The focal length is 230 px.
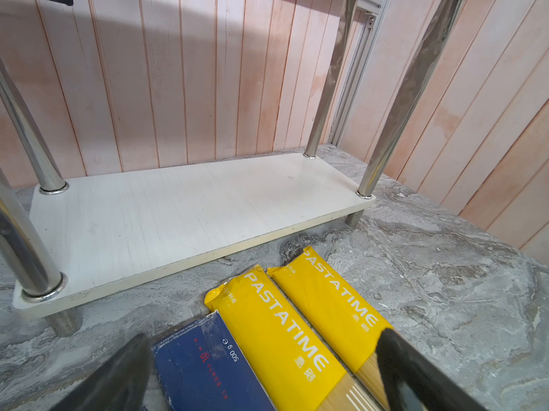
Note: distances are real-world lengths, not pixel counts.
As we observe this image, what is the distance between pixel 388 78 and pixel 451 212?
407 millimetres

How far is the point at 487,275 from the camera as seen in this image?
0.436 m

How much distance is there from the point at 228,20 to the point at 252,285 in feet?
1.676

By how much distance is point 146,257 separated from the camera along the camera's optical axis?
23.9 centimetres

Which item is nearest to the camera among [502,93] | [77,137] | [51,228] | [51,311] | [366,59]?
[51,311]

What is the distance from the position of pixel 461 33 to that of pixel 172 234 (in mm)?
773

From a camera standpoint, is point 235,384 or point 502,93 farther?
point 502,93

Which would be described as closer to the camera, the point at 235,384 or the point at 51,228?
the point at 235,384

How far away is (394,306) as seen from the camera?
337mm

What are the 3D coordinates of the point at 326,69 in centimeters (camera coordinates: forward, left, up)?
(72.6, -15.7, 39.3)

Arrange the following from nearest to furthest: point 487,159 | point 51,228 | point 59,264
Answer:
point 59,264 → point 51,228 → point 487,159

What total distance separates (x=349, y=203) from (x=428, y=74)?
198 millimetres

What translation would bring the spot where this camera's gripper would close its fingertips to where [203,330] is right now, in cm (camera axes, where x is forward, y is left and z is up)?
(13.0, 6.5, -6.3)

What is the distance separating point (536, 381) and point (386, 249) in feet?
0.730

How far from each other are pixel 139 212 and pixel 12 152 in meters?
0.304

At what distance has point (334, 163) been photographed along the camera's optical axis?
2.328 feet

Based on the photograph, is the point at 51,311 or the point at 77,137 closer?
the point at 51,311

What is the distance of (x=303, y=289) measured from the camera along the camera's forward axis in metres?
0.301

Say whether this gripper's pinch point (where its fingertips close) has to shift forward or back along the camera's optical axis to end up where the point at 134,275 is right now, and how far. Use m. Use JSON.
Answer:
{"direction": "forward", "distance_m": 0.129}

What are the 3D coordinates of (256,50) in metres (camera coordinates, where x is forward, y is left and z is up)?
(0.562, 0.046, 0.348)

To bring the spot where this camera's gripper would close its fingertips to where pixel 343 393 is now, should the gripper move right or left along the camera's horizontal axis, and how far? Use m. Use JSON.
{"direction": "right", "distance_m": 0.069}

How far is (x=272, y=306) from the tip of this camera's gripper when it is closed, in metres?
0.183

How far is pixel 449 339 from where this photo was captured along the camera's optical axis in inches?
12.30

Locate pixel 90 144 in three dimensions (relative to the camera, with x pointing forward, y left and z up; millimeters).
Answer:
(442, 364, 112)

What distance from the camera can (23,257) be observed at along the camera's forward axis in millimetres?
165

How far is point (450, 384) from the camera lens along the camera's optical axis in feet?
0.217

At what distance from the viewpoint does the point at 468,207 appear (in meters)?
0.636
